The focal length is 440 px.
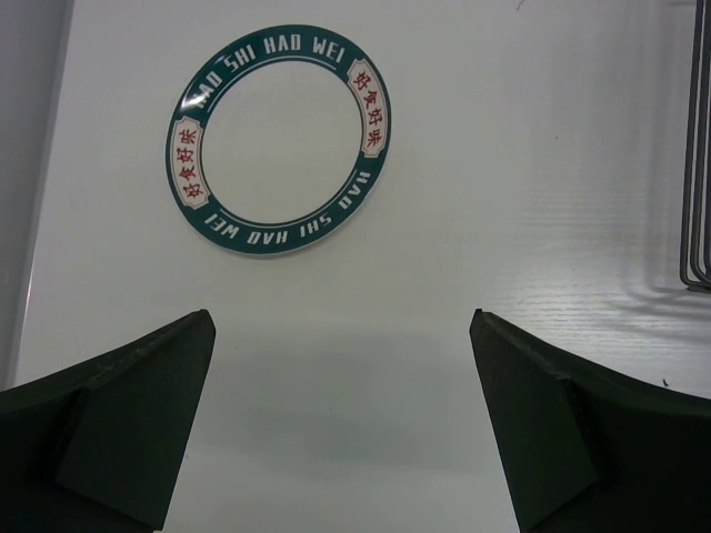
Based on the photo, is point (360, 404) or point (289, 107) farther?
point (289, 107)

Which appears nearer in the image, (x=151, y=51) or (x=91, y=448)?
(x=91, y=448)

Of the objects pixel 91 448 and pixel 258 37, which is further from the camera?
pixel 258 37

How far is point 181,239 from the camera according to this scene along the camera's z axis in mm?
347

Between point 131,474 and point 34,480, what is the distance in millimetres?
31

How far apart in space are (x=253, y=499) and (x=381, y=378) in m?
0.12

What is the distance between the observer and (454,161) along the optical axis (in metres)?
0.30

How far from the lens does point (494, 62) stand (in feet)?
1.01

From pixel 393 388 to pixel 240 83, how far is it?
0.27m

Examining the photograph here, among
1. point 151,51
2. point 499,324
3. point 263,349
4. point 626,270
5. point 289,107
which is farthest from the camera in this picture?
point 151,51

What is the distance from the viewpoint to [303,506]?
0.29 m

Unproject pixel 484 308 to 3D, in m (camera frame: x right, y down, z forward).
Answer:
(0.082, 0.027, 0.284)

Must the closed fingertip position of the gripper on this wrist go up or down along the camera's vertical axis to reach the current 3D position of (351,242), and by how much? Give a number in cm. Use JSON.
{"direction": "up", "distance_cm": 3.6}

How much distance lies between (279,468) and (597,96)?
1.087 feet

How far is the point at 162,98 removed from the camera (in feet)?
1.23

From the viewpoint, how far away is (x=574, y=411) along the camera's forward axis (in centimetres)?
8.1

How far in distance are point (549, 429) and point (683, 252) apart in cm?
23.5

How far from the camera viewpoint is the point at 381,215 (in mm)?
310

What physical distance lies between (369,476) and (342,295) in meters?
0.12

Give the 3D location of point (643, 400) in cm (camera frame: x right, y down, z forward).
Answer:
(4.6, 2.2, 7.0)

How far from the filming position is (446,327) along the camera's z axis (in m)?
0.29

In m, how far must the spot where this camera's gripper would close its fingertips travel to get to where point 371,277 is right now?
0.16

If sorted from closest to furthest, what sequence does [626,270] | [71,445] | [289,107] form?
[71,445], [626,270], [289,107]

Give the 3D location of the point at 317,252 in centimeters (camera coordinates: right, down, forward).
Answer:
(-3.1, -1.0, 31.7)

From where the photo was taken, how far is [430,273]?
29.5 centimetres

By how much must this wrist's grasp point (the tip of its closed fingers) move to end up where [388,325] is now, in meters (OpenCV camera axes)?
(0.026, 0.022, 0.148)

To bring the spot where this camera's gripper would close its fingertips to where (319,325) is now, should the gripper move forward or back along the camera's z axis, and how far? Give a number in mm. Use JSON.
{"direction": "forward", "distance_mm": 159}
